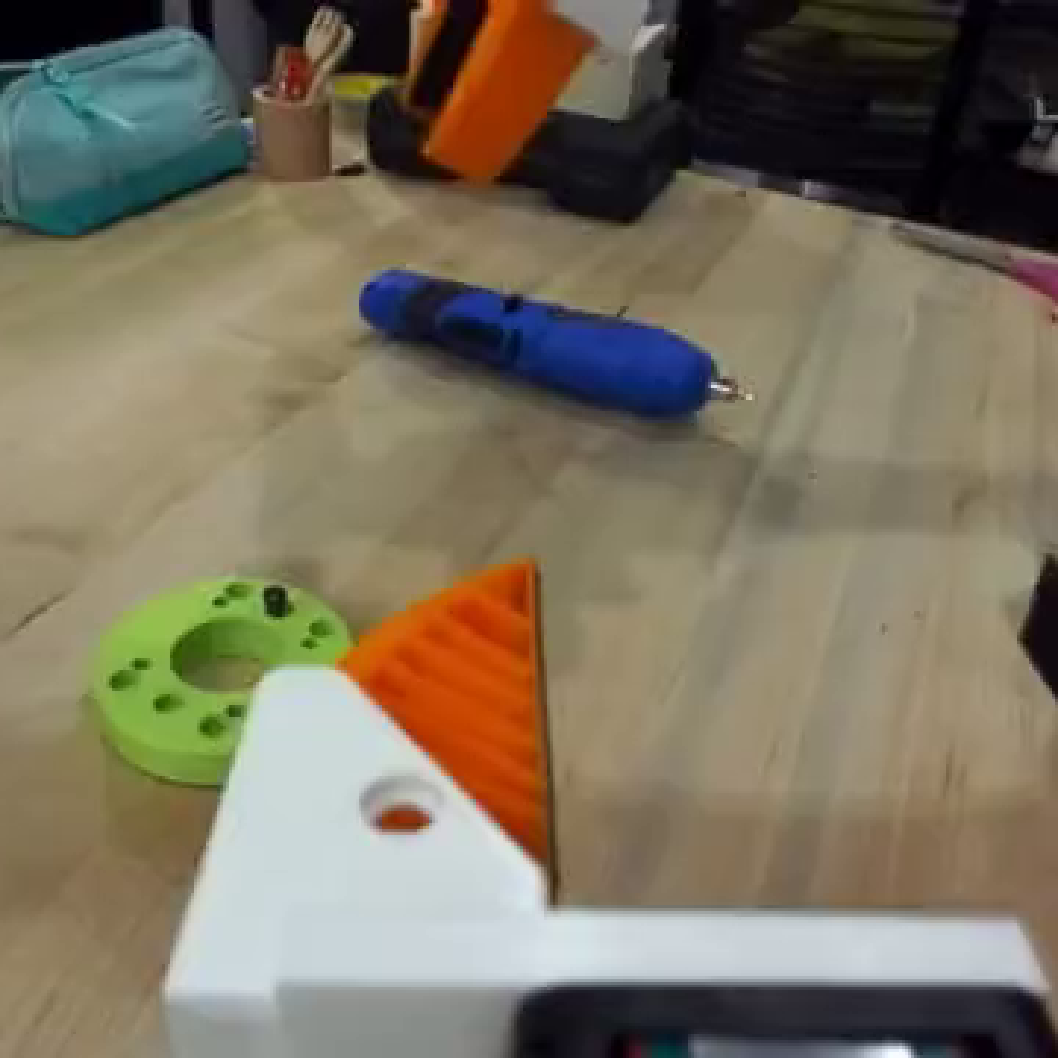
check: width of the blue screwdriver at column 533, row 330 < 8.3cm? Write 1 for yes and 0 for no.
1
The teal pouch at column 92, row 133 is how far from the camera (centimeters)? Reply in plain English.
Measured from the camera, the teal pouch at column 92, row 133 is 69.2cm away.
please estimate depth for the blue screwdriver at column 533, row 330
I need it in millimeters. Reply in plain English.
The z-distance from the camera to the blue screwdriver at column 533, row 330 is 578mm.
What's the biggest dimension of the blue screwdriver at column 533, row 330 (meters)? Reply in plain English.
The real-world length of the blue screwdriver at column 533, row 330 comes to approximately 0.222m.
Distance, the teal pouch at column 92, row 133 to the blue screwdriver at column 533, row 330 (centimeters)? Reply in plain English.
Straight-line distance, the teal pouch at column 92, row 133 to the blue screwdriver at column 533, row 330: 34.2cm.
